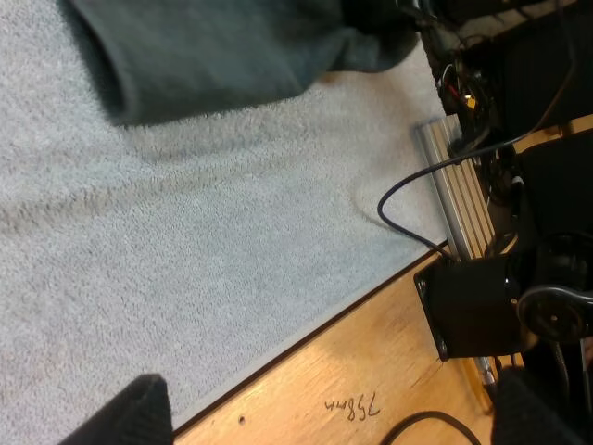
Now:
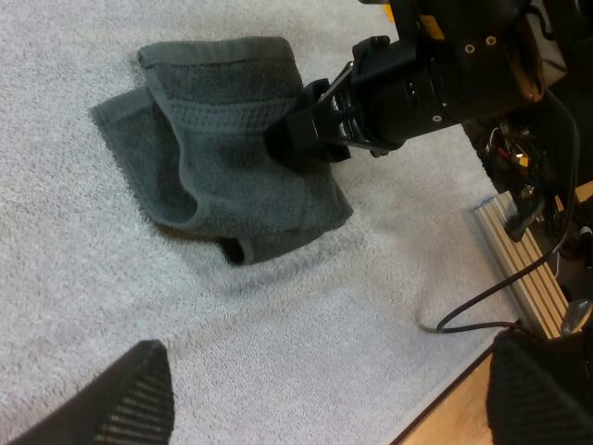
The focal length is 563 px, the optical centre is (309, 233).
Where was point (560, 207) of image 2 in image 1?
[497, 155]
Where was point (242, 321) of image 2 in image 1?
[169, 189]
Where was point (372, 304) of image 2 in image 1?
[308, 199]
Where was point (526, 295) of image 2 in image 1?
[457, 216]
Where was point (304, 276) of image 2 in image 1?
[239, 155]
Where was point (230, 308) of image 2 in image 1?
[157, 172]
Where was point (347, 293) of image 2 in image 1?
[285, 183]
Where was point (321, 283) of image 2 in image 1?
[258, 167]
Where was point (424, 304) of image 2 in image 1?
[360, 209]
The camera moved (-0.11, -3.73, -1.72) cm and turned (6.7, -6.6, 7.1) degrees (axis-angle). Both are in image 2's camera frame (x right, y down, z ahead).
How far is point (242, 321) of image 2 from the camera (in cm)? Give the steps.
Same point in image 1: (169, 189)
Lens distortion: small
Without the rotation = (169, 189) rotated by (-6.7, 6.6, -7.1) degrees = (236, 268)
Disparity in y = 268 - 321 = -53 px
Pixels from centre = 268 - 233 = 35 px
Depth = (focal length * move down - pixels from centre * move ahead) / disparity = (563 * (-3.73) - 35 * (-1.72)) / (-53) = (-2099.99 - (-60.2)) / (-53) = -2039.79 / (-53) = 38.5 cm
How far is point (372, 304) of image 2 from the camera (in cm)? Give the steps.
Same point in image 1: (308, 199)
Lens distortion: small
Without the rotation = (308, 199) rotated by (-6.7, 6.6, -7.1) degrees = (373, 261)
Disparity in y = 261 - 304 = -43 px
Pixels from centre = 261 - 233 = 28 px
Depth = (focal length * move down - pixels from centre * move ahead) / disparity = (563 * (-3.73) - 28 * (-1.72)) / (-43) = (-2099.99 - (-48.16)) / (-43) = -2051.83 / (-43) = 47.7 cm
